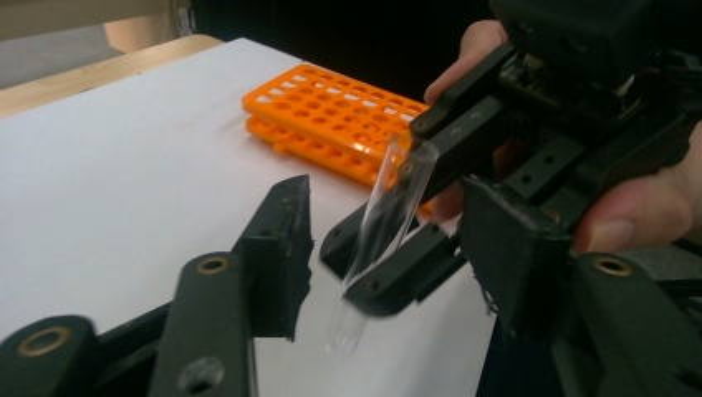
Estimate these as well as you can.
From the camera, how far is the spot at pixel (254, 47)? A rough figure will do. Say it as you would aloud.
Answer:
Fifty-eight centimetres
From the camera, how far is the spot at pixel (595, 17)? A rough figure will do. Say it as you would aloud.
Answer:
Nine centimetres
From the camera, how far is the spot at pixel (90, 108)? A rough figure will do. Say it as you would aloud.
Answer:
Thirty-nine centimetres
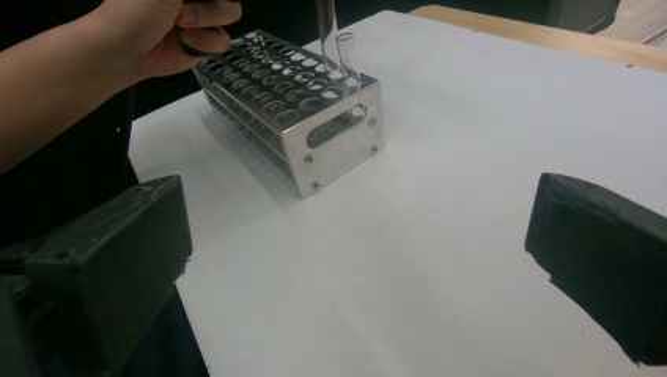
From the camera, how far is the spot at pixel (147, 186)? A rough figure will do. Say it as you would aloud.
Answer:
Eight centimetres
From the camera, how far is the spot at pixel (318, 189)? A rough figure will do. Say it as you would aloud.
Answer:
Thirty-one centimetres
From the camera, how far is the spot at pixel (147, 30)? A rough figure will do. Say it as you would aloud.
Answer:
Twenty-seven centimetres
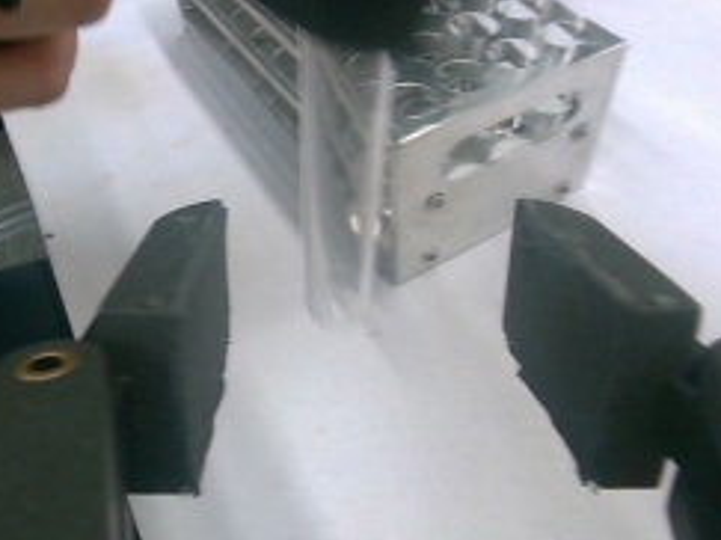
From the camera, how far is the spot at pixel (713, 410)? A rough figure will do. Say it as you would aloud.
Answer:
Seven centimetres
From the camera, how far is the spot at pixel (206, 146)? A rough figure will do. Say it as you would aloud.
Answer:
Thirty-two centimetres
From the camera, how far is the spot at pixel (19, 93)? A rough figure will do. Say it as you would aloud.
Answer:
Fifteen centimetres
